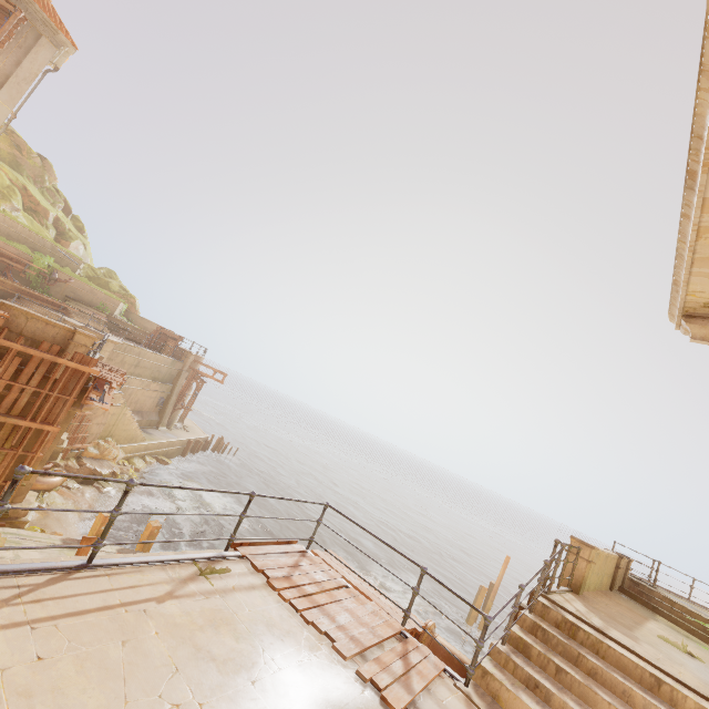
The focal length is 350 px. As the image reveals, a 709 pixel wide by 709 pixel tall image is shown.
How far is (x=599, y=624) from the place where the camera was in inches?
261

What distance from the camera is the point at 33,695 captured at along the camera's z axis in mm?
2516

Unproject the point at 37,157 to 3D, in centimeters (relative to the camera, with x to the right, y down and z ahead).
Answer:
(-2876, -1782, 3212)

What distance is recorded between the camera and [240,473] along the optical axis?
125 ft

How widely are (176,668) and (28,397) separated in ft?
32.8

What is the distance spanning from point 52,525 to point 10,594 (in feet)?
49.5

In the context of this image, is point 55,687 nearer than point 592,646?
Yes

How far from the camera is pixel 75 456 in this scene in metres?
18.7

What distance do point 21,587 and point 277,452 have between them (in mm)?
59844

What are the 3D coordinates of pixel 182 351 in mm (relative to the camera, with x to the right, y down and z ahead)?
(-14897, -240, 30656)

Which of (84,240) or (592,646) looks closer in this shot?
(592,646)

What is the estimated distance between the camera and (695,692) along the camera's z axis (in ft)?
17.4

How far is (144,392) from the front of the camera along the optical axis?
90.0 feet

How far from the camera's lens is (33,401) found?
987 centimetres

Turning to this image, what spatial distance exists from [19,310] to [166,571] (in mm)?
8952

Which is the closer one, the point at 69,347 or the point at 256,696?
the point at 256,696

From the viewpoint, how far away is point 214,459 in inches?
1470

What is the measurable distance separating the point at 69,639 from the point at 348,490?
5659 cm

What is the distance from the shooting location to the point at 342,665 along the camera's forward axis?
4.28 m

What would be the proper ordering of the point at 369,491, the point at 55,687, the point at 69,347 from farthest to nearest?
1. the point at 369,491
2. the point at 69,347
3. the point at 55,687

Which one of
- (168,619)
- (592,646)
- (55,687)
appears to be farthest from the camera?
(592,646)

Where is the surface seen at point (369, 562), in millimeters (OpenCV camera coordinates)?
(1249, 17349, 29609)

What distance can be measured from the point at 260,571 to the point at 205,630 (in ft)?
5.61
